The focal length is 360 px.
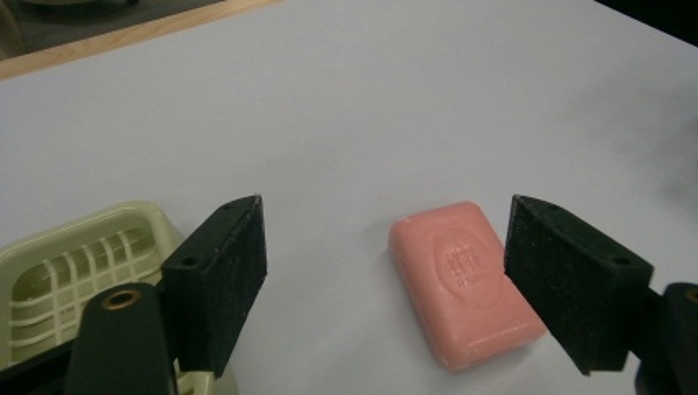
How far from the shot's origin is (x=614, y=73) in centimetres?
31.4

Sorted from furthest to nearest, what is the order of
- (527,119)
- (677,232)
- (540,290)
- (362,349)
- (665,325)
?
(527,119) → (677,232) → (362,349) → (540,290) → (665,325)

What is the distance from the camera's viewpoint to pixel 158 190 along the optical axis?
22.6cm

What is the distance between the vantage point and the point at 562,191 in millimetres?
234

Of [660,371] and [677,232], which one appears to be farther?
[677,232]

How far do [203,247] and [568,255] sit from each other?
7.7 cm

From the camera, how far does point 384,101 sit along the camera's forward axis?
28.3cm

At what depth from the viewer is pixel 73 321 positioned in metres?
0.166

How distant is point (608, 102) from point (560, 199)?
124 millimetres

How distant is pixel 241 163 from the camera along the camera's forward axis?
241 mm

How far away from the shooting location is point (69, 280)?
0.176 metres

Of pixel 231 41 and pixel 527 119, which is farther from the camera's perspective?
pixel 231 41

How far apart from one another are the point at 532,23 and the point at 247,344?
1.281ft

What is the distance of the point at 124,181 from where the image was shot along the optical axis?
229 millimetres

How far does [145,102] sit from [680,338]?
0.317 m

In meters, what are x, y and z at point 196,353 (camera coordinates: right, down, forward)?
(-0.029, 0.030, 0.068)

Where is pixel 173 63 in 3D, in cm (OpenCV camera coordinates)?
(-14.9, -11.5, 30.5)

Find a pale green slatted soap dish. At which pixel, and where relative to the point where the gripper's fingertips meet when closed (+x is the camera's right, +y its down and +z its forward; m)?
[74,272], offset (-0.149, 0.032, 0.066)
